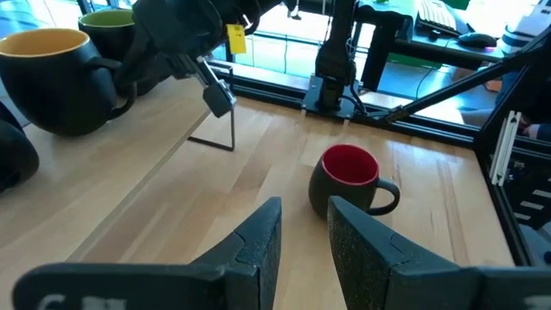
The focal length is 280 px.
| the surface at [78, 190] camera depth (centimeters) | 30 |
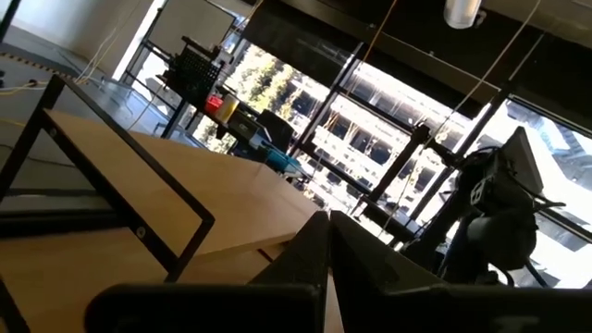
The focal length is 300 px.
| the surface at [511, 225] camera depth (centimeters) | 39 |
